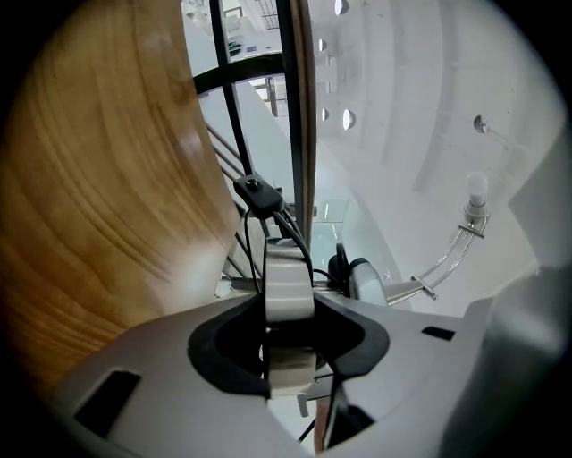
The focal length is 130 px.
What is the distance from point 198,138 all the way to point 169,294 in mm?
334

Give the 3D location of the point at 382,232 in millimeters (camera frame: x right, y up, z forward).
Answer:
(1430, -41, 1755)

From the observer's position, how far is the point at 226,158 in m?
1.76

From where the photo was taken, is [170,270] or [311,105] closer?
[170,270]

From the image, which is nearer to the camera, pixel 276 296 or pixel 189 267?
pixel 276 296

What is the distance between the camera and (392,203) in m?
2.07

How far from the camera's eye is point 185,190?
0.752 feet

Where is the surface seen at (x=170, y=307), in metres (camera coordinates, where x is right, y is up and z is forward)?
(-0.200, -0.134, 0.170)

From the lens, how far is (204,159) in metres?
0.28

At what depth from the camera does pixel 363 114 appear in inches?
116.78

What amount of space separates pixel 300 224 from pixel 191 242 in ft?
1.49

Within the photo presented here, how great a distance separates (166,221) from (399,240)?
2.32m

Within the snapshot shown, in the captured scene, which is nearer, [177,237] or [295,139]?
[177,237]

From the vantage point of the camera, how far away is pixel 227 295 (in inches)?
56.23

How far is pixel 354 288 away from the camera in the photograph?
95mm

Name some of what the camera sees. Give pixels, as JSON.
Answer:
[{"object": "pale flat band", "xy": [288, 296]}]

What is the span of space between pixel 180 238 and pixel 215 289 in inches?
6.61

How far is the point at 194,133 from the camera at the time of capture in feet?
0.76
